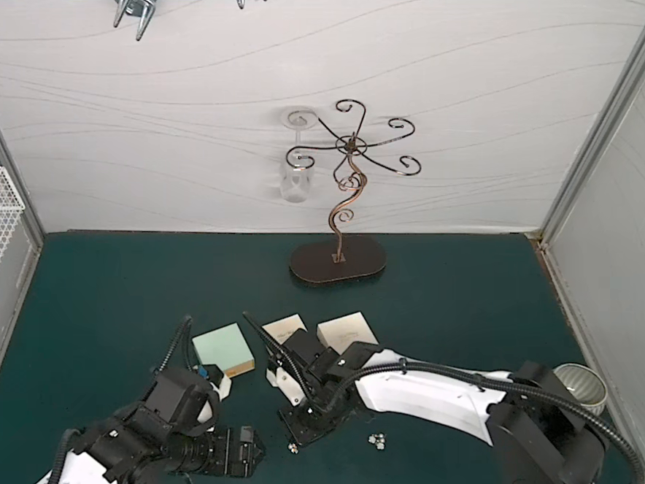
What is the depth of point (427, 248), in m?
1.197
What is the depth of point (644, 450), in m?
0.971
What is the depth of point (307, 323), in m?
1.041
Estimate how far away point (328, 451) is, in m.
0.923
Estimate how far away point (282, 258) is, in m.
1.184
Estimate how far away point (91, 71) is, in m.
0.963
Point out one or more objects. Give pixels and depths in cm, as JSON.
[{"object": "bronze swirl jewelry stand", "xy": [353, 166], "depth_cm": 98.8}]
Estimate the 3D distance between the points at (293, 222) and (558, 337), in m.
0.620
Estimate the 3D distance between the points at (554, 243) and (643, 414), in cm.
44.0
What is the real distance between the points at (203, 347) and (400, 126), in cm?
54.3
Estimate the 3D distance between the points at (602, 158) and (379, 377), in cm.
80.1
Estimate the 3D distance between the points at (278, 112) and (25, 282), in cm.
67.3
